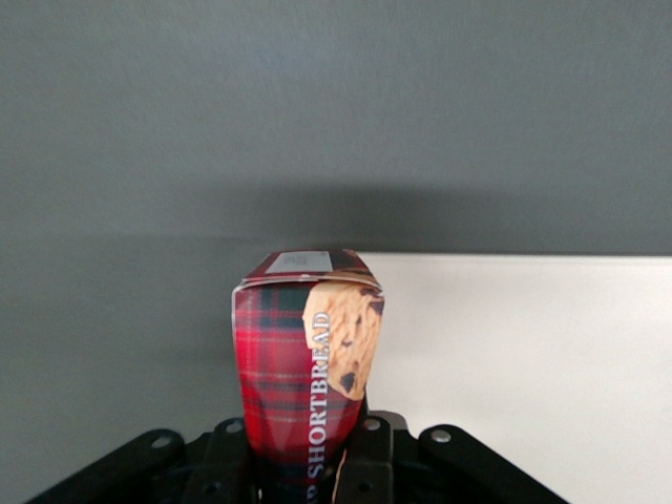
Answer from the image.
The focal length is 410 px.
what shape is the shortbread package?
a narrow rectangular box
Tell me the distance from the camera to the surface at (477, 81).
20.7 cm.
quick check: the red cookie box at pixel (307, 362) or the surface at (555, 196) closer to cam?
The red cookie box at pixel (307, 362).
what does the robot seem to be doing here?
it's gripping a red tartan shortbread box, probably to pick it up or move it.
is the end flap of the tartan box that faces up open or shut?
it looks shut
